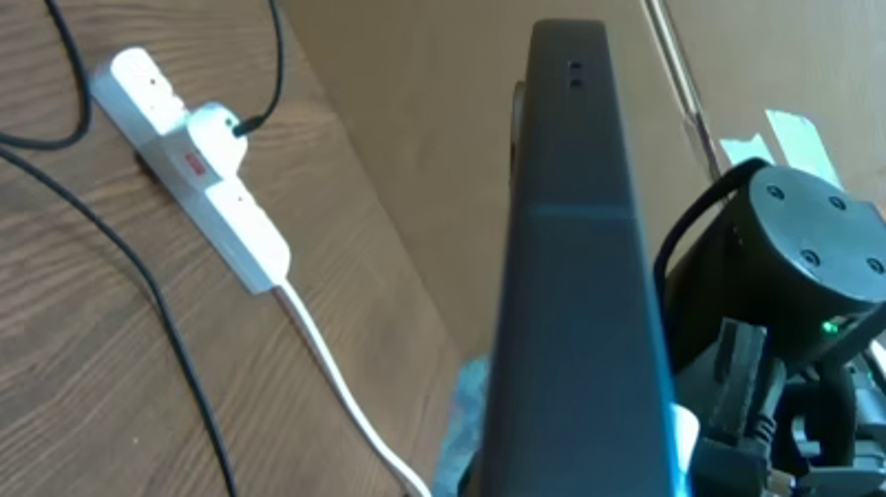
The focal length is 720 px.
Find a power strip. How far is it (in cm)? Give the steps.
Location: (188, 142)
Edges: (120, 54), (289, 261)
Size in pixels = √((289 - 120)² + (261 - 54)²) = 267 px
True size ≈ 19.9 cm
Depth = focal length · true size / size in pixels = 720 · 19.9 / 267 = 53.7 cm
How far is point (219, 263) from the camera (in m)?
0.566
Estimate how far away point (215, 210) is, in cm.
54.6
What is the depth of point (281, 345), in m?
0.605
